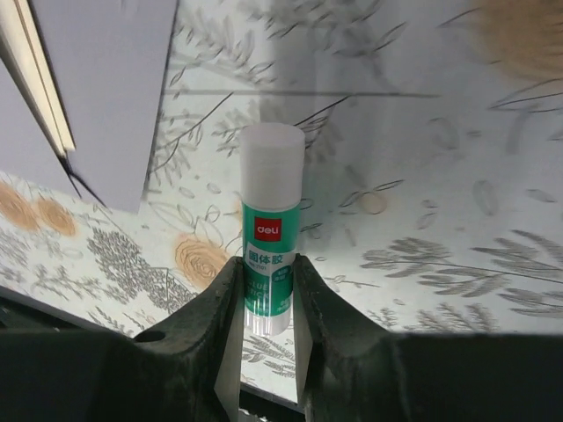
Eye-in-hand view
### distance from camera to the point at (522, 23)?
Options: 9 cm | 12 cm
9 cm

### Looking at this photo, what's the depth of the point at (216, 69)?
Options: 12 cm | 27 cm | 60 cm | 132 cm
12 cm

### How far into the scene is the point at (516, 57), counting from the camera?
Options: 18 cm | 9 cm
9 cm

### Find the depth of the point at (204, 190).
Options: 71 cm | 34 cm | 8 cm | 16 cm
16 cm

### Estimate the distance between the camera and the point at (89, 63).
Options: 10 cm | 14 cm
14 cm

